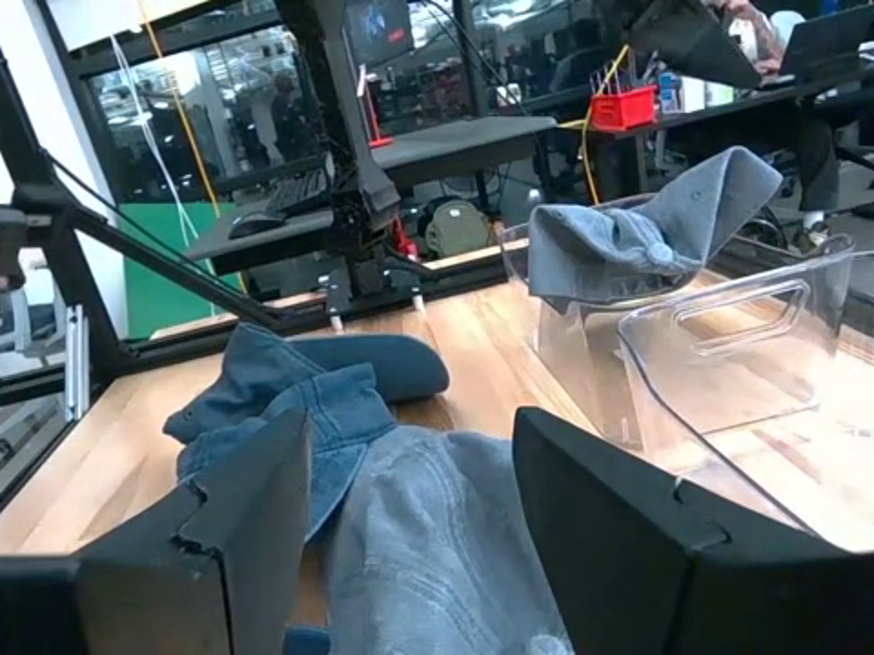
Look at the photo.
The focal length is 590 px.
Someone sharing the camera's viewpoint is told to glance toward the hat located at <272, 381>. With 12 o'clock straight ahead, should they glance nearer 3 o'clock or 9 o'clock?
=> 9 o'clock
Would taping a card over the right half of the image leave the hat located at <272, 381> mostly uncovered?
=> yes
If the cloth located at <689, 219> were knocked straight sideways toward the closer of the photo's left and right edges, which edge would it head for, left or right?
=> right
